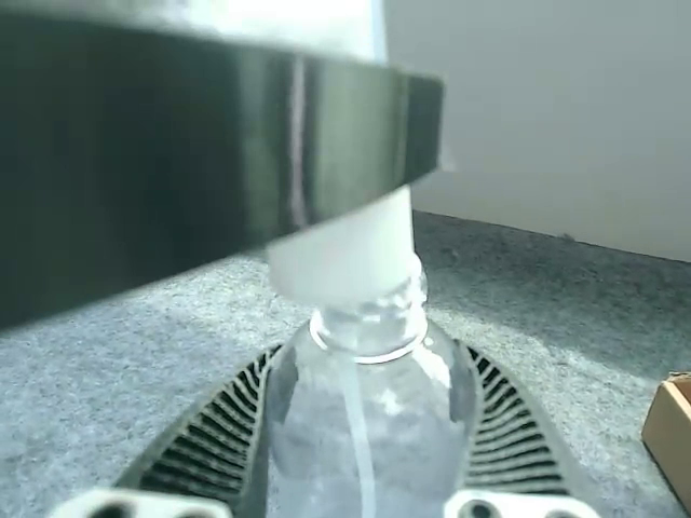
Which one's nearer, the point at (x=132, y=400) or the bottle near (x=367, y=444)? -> bottle near (x=367, y=444)
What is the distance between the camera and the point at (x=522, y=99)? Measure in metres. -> 0.410
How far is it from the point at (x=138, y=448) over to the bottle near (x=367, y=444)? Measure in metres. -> 0.206
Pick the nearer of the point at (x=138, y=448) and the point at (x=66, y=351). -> point at (x=138, y=448)
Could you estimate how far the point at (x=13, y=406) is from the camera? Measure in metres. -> 0.274
